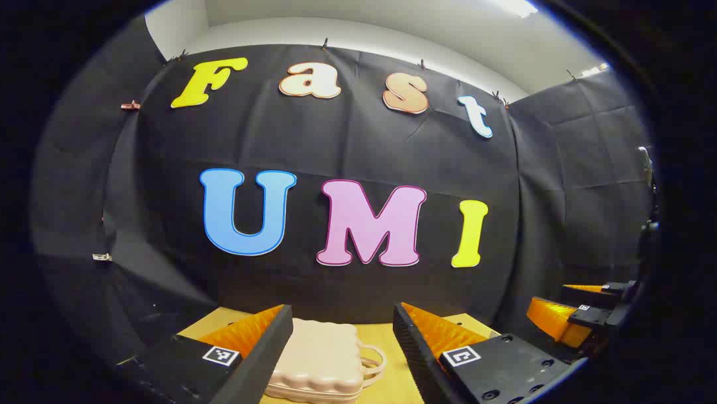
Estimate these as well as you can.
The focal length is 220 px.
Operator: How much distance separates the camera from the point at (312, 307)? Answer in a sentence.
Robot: Along the camera's viewing axis, the point at (312, 307) is 693mm out.
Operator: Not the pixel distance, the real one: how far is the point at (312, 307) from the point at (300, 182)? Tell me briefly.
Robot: Straight-line distance, the point at (312, 307) to the point at (300, 182): 518mm.
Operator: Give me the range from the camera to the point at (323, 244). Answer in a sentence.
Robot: The point at (323, 244) appears at a camera distance of 663mm.
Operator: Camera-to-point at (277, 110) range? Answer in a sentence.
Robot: In this image, the depth of the point at (277, 110) is roughly 661mm.
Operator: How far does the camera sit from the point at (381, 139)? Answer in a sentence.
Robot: Measured from the camera, the point at (381, 139) is 726mm away.
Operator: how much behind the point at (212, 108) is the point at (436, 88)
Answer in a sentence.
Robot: The depth offset of the point at (436, 88) relative to the point at (212, 108) is 263mm.
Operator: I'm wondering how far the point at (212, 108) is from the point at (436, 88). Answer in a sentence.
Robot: A straight line from the point at (436, 88) to the point at (212, 108) would be 995mm long.
